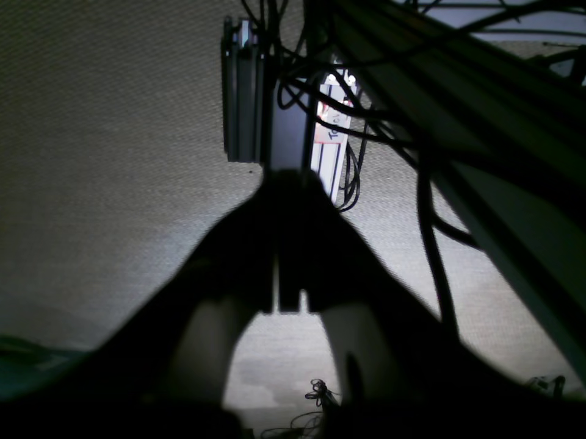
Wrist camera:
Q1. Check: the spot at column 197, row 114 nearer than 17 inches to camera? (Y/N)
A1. N.

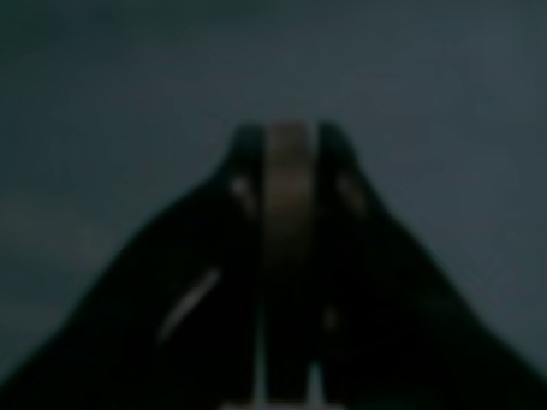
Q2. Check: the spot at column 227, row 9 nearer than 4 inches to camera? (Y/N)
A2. N.

